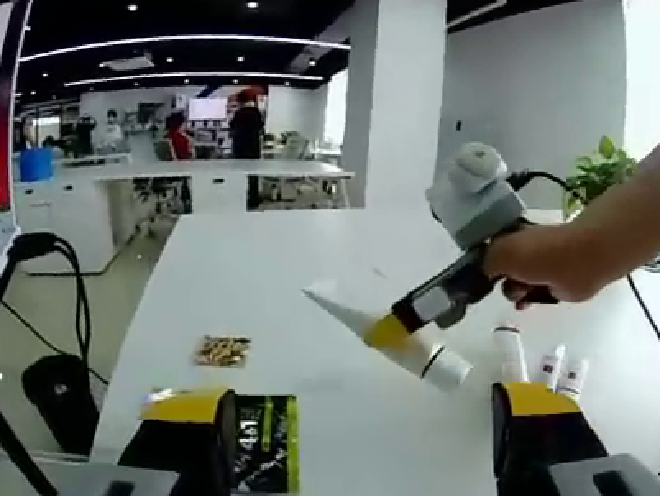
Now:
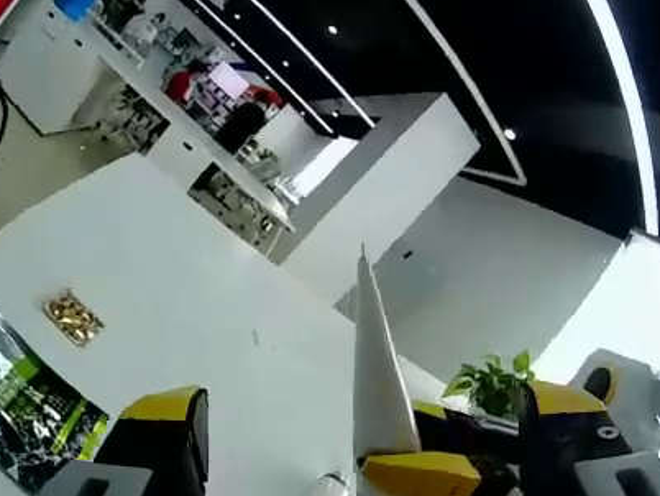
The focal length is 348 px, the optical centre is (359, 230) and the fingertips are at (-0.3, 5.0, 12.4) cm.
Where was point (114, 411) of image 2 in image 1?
[296, 392]
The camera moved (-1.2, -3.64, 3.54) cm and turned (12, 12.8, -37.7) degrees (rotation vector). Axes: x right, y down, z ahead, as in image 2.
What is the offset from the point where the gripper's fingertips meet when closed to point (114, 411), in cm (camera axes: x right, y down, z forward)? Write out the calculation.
Same point in image 1: (296, 392)
Lens distortion: too large to triangulate
Estimated depth ≈ 22.6 cm
Right of the camera ≈ -22.4 cm
Down from the camera ≈ 16.5 cm
Offset = (right, down, depth) - fingertips = (-22.4, 16.5, 22.6) - (-0.3, 5.0, 12.4) = (-22.1, 11.5, 10.2) cm
Between the fingers? no
